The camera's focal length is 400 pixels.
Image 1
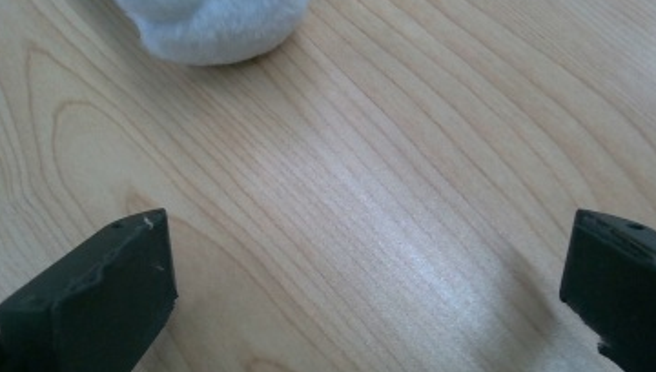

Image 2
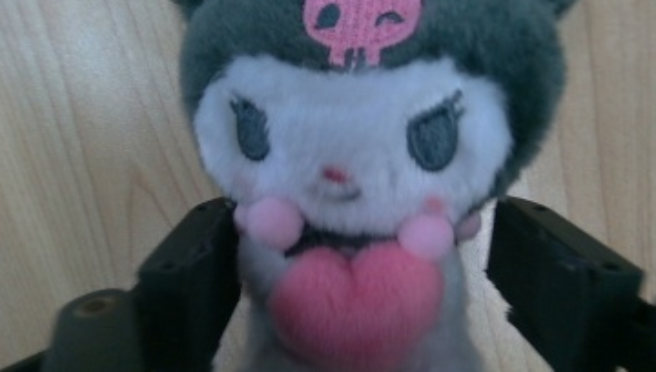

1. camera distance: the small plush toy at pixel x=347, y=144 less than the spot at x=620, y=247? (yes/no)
yes
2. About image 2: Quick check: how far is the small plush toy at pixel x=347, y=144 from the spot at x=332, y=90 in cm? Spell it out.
one centimetre
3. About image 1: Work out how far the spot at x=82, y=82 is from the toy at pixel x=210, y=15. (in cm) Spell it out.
six centimetres
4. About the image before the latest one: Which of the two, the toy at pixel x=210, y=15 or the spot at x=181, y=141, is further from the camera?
the spot at x=181, y=141
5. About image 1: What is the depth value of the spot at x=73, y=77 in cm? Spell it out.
thirteen centimetres
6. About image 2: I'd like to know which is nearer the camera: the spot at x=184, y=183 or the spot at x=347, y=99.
the spot at x=347, y=99
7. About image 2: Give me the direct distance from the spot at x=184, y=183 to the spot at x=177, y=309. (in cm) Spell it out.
six centimetres
